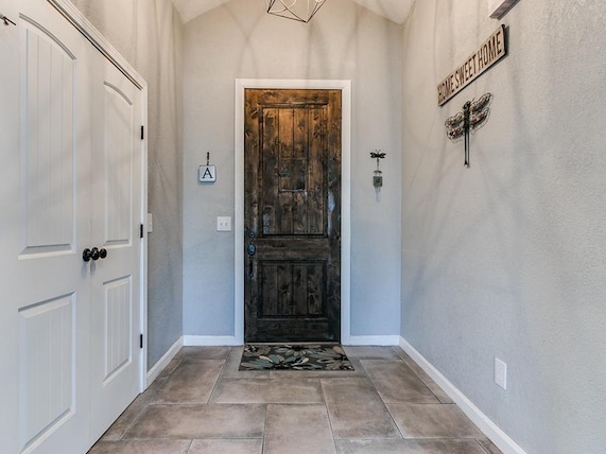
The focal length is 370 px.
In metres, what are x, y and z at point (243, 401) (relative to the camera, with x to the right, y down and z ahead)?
(-0.36, 1.07, 2.27)

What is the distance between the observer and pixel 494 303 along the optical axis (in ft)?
6.13

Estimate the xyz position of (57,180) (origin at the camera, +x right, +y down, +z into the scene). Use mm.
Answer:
(-999, -189, 1477)

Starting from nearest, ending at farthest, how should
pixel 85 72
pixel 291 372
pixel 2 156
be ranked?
pixel 2 156, pixel 85 72, pixel 291 372

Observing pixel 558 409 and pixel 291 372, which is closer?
pixel 558 409

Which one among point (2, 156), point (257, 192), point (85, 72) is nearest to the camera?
point (2, 156)

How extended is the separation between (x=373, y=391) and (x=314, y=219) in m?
1.50

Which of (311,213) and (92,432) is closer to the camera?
(92,432)

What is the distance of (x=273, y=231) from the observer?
10.9ft

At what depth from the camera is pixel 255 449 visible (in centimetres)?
178

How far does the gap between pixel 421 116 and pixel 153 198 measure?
213cm

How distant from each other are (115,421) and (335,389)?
131 centimetres

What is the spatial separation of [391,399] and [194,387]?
1272 mm

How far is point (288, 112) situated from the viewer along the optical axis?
10.8 feet

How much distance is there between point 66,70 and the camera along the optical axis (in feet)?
4.99

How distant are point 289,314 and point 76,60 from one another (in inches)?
98.4

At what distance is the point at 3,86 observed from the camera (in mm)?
1177

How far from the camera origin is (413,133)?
3.07 m

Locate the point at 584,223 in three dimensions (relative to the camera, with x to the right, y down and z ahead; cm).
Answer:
(98, -1, 129)

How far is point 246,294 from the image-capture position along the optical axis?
3.33 meters

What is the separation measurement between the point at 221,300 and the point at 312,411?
1462mm

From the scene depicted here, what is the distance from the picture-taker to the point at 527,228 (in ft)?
5.23

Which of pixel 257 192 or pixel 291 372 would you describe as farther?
pixel 257 192
